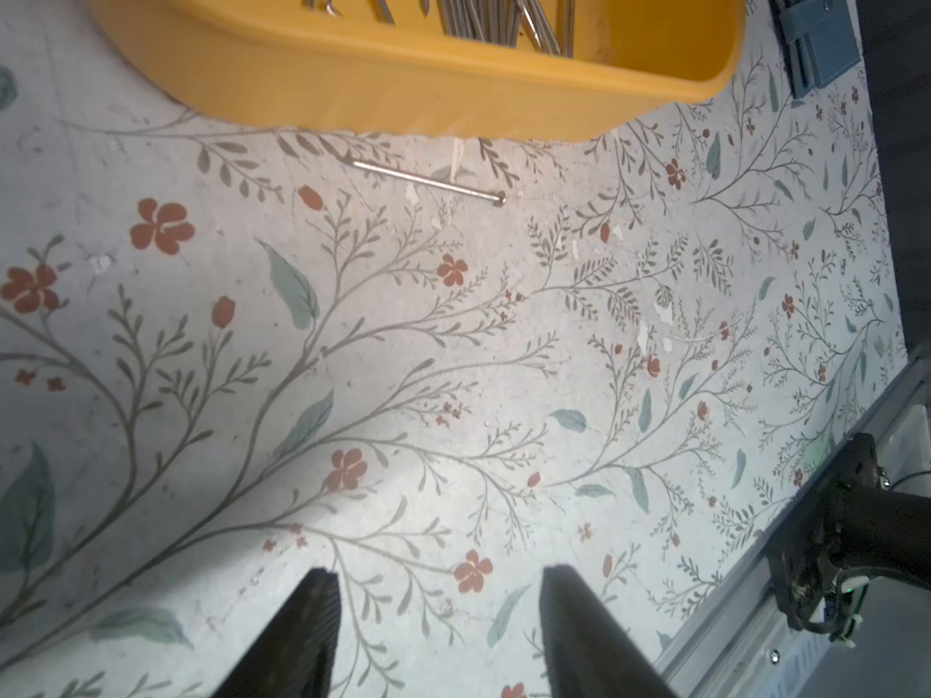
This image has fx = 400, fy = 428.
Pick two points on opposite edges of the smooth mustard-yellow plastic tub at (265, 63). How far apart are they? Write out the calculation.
True span ≈ 20.8 cm
Edges: (140, 70), (734, 70)
Apparent span = 734 - 140 = 594 px
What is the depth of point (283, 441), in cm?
13.9
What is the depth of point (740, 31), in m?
0.163
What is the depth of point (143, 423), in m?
0.120
